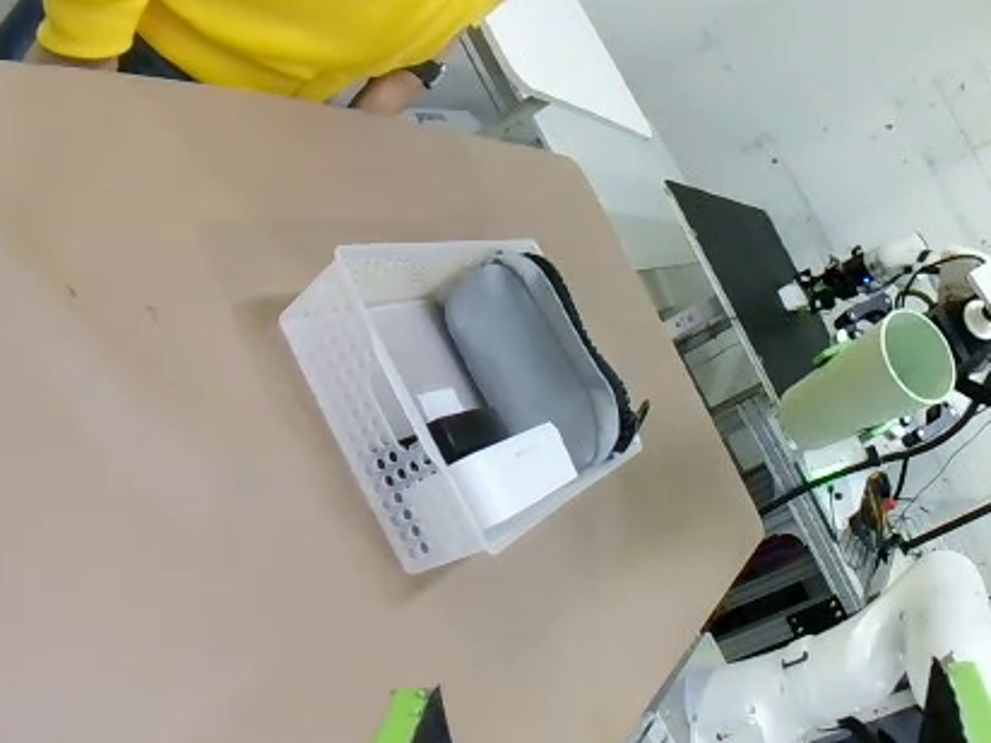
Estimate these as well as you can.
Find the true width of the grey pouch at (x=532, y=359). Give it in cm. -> 9.7
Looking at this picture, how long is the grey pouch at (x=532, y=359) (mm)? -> 182
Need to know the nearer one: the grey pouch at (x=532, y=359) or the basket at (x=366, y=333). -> basket
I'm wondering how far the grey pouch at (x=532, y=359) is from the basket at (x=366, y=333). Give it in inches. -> 8.1
